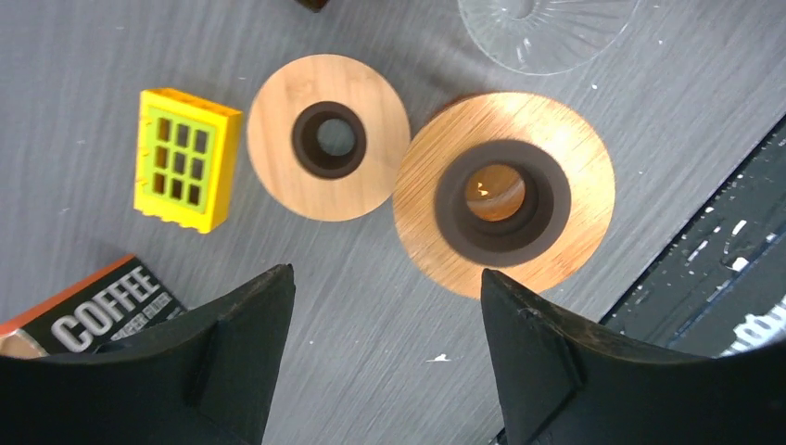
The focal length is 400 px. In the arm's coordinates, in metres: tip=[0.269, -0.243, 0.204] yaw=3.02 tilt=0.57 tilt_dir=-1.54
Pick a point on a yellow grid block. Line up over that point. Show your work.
Yellow grid block: at (171, 101)
Going straight down, the gripper lands at: (397, 232)
Gap right in the picture ≈ -0.174 m
Gap up in the picture ≈ 0.060 m
Picture right, in the arm's axes = (cos(yaw), sin(yaw)) = (cos(3.02), sin(3.02)) = (-0.993, 0.121)
Picture up, in the arm's axes = (-sin(yaw), cos(yaw)) = (-0.121, -0.993)
Move = gap right × picture right + gap up × picture up = -0.174 × (-0.993, 0.121) + 0.060 × (-0.121, -0.993) = (0.166, -0.081) m
Goal = tip + move = (0.269, -0.243) + (0.166, -0.081) = (0.435, -0.324) m
Distance to move = √(0.166² + (-0.081)²) = 0.185 m
Lined up before the move (within 0.02 m)? 0.185 ≥ 0.02, so no
